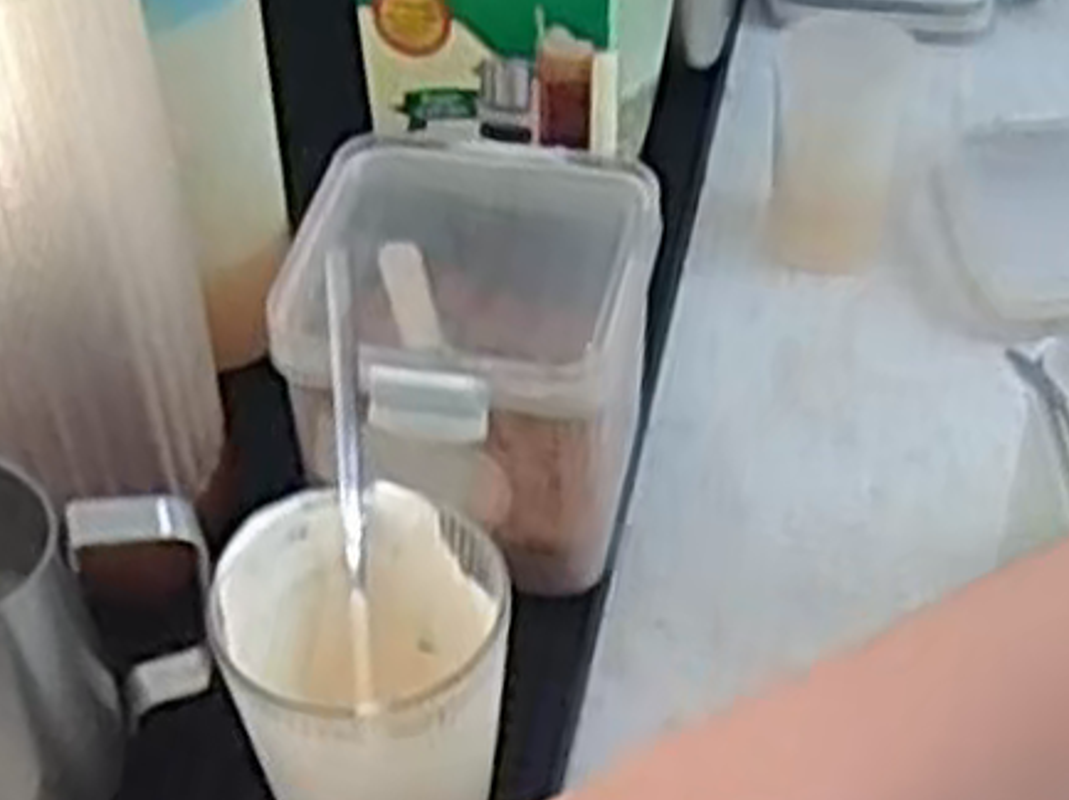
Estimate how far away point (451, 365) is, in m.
0.542
